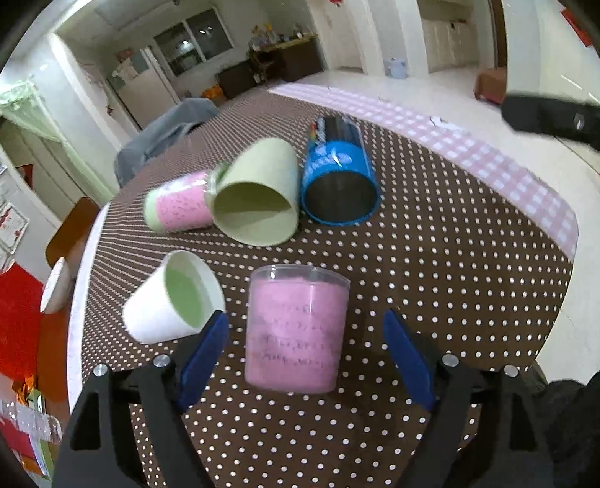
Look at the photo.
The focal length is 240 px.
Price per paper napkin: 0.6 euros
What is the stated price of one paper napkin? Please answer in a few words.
0.6 euros
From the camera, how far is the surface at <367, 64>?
2473 mm.
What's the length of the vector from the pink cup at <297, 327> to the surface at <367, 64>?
3603 mm.
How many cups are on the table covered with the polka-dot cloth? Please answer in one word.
Five
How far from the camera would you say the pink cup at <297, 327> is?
103 mm.
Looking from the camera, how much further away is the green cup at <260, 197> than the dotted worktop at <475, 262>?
66 mm.
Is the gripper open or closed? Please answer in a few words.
The gripper is open.
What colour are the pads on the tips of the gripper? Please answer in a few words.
Dark blue
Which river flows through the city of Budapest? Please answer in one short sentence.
The Danube flows through Budapest.
